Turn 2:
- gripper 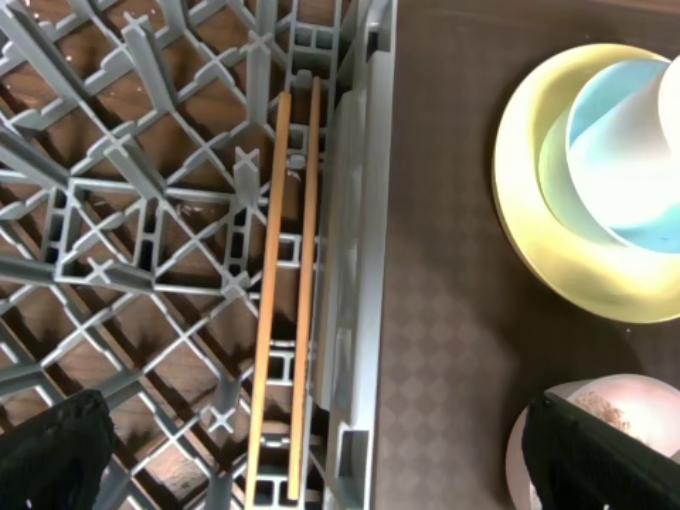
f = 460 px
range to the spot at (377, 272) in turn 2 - 0.189 m.
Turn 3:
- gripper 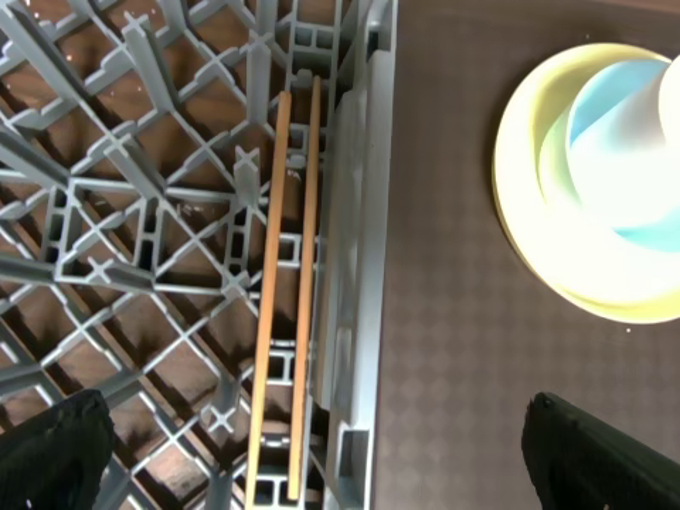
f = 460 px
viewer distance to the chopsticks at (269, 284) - 0.257 m.
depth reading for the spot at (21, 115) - 0.242 m.
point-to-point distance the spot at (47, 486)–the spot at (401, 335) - 0.227 m.
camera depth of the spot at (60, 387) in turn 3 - 0.245 m.
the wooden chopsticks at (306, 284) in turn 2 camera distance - 0.261 m.
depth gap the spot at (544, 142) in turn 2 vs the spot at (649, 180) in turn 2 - 0.061 m.
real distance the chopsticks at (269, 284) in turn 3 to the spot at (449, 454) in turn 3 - 0.150 m.
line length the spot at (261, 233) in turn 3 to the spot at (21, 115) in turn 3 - 0.147 m.
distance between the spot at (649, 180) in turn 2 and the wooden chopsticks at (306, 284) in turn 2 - 0.191 m.
